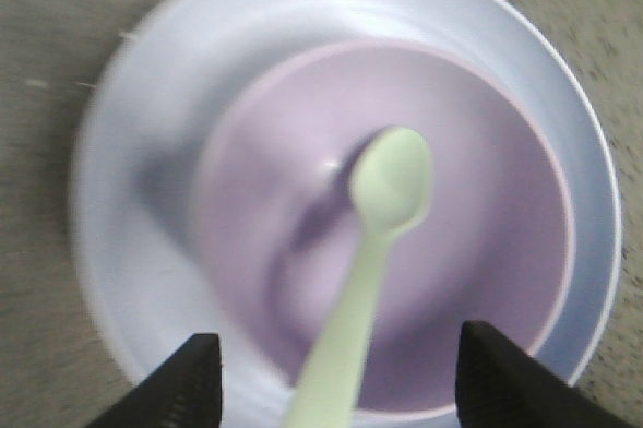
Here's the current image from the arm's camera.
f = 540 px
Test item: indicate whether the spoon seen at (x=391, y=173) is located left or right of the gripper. right
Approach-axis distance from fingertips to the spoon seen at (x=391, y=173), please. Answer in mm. 119
